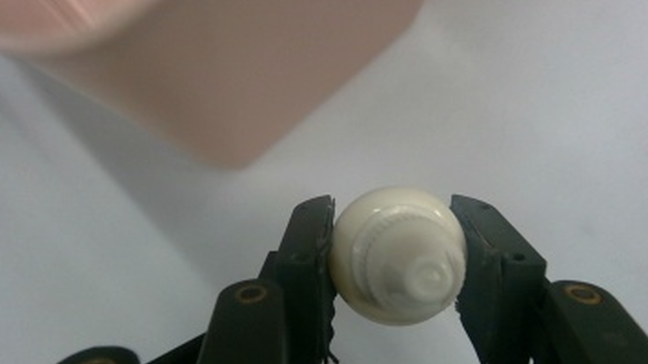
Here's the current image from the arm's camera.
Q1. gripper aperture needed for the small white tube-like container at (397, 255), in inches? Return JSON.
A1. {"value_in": 1.1}

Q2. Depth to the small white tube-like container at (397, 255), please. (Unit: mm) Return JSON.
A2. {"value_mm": 79}

